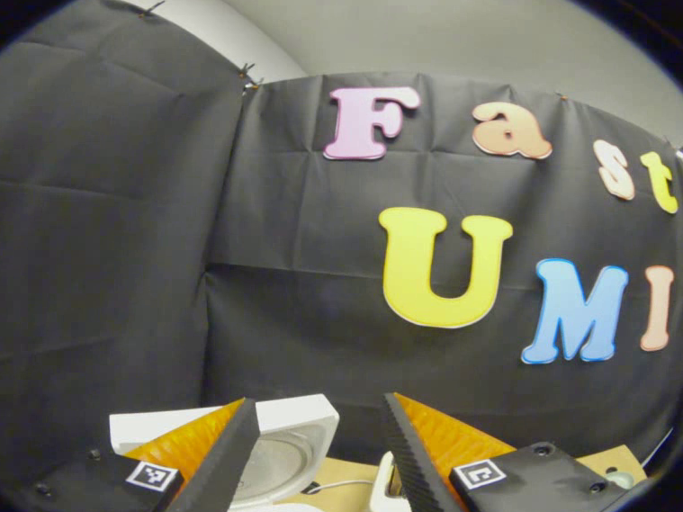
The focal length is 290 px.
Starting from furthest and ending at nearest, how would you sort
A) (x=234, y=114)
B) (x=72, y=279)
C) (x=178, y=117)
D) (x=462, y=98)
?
1. (x=234, y=114)
2. (x=462, y=98)
3. (x=178, y=117)
4. (x=72, y=279)

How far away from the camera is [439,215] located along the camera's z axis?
714 millimetres

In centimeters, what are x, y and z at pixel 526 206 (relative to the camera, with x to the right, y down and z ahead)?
(51.2, -16.2, 66.2)

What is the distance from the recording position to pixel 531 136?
671mm

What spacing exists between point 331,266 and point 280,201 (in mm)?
270

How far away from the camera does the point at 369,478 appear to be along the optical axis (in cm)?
53.2

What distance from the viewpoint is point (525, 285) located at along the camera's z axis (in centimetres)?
64.1

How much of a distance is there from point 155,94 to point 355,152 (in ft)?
2.07

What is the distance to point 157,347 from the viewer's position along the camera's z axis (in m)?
0.61

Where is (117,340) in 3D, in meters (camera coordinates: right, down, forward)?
(-0.536, 0.224, 0.506)

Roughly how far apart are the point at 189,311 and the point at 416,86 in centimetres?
109.9

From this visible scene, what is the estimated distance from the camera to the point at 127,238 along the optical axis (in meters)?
0.55

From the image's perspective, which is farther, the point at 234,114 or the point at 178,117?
the point at 234,114

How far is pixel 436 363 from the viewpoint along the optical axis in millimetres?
668

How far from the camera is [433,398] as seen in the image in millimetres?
657

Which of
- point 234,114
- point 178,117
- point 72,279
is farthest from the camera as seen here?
point 234,114

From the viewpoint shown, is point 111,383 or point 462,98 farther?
point 462,98

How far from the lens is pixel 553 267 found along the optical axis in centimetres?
61.5

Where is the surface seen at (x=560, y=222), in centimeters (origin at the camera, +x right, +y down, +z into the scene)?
(61.2, -11.7, 62.5)

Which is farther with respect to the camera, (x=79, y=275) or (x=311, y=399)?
(x=79, y=275)

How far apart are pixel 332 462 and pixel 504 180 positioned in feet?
3.34

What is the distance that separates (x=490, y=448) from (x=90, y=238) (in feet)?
2.41

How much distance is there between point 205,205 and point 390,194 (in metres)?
0.54
